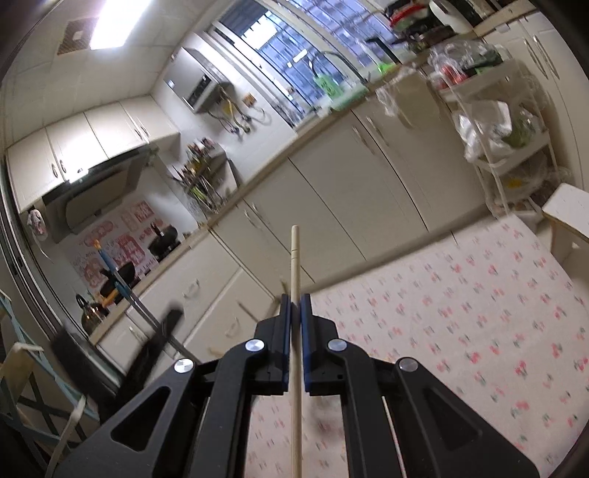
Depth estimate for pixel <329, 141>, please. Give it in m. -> 0.905 m
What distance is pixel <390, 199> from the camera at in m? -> 0.962 m
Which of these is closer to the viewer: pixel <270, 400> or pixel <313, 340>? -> pixel <313, 340>
